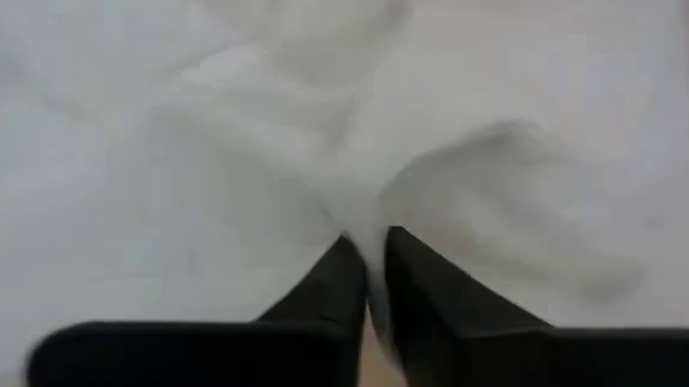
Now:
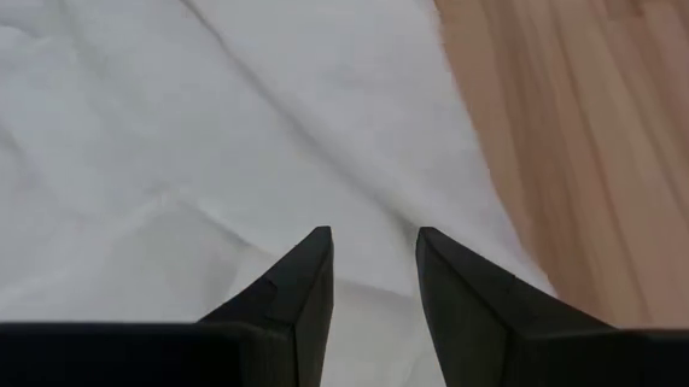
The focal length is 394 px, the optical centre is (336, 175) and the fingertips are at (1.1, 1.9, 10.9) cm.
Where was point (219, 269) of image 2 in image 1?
[258, 192]
